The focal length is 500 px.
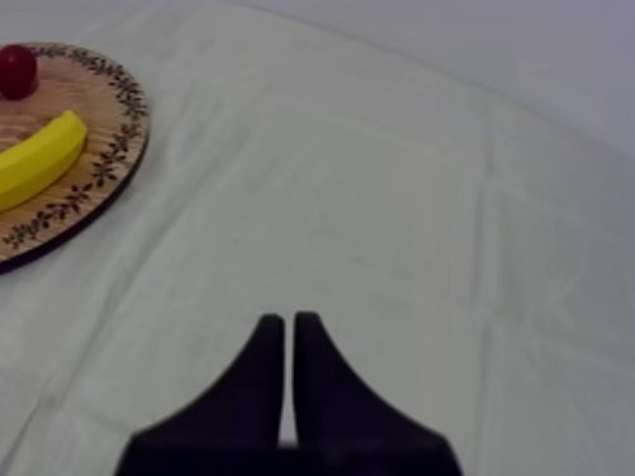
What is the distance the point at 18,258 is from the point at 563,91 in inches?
24.93

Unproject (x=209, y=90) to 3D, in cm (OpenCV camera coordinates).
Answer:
(-10.5, -14.5, 46.2)

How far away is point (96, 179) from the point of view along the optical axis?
13.60 inches

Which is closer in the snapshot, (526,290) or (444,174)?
(526,290)

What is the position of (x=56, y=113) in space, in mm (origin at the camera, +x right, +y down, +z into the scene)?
(-238, -115, 395)

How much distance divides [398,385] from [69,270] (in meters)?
0.227

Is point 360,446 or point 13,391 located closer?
point 360,446

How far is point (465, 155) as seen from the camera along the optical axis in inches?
19.13

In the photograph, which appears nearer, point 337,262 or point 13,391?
point 13,391

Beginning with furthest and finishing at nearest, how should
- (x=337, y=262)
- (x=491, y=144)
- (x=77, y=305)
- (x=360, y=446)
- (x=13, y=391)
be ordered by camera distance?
(x=491, y=144) → (x=337, y=262) → (x=77, y=305) → (x=13, y=391) → (x=360, y=446)

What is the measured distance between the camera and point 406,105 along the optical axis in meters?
0.520

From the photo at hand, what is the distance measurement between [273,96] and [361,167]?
0.122 meters

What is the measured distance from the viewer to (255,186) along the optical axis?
386 mm

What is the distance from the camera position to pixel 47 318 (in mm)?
270

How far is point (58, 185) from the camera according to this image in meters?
0.335

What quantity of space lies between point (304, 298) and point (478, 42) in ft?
1.415

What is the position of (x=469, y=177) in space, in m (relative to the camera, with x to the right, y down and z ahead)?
(0.147, -0.058, 0.459)

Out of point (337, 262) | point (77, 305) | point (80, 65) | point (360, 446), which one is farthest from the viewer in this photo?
point (80, 65)

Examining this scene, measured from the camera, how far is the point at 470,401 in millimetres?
298

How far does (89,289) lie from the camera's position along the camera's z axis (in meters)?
0.292

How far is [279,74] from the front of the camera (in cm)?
50.7

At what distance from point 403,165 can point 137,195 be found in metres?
0.238

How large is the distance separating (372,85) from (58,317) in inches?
15.94
